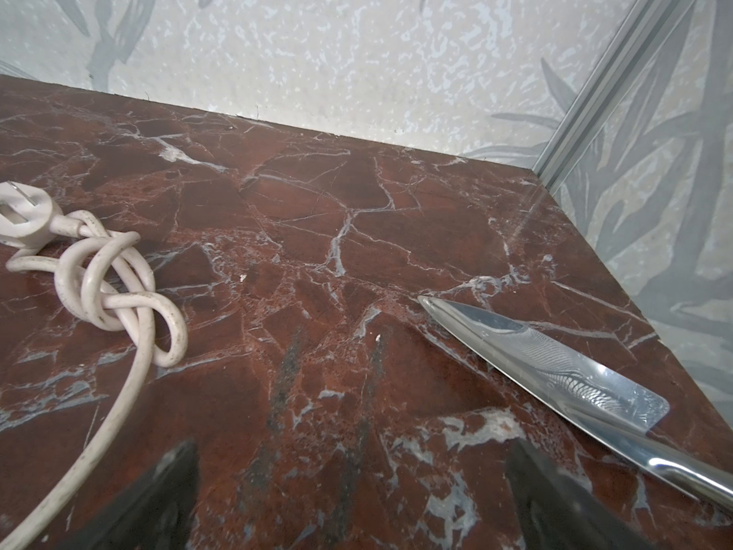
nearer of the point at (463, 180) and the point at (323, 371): The point at (323, 371).
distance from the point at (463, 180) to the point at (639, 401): 262 millimeters.
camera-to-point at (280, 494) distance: 140 millimeters.
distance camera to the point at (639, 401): 202 millimeters.
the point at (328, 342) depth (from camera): 197 millimeters.
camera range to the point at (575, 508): 68 millimeters.
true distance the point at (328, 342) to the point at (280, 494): 80 millimeters.
